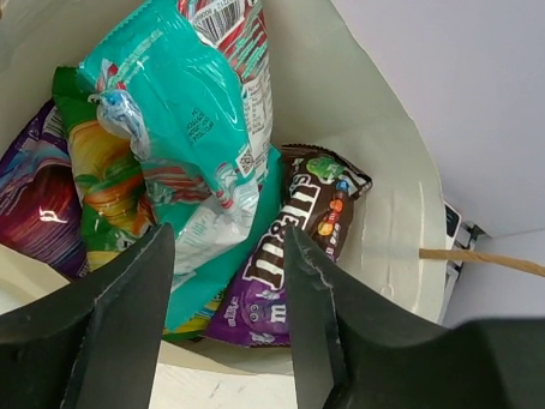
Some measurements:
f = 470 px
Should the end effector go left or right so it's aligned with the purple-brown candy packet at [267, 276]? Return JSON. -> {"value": "right"}
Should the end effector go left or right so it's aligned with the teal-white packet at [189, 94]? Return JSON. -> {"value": "left"}
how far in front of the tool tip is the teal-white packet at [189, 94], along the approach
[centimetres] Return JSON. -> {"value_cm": 6.3}
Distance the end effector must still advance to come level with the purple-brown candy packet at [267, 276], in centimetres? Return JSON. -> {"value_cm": 3.8}
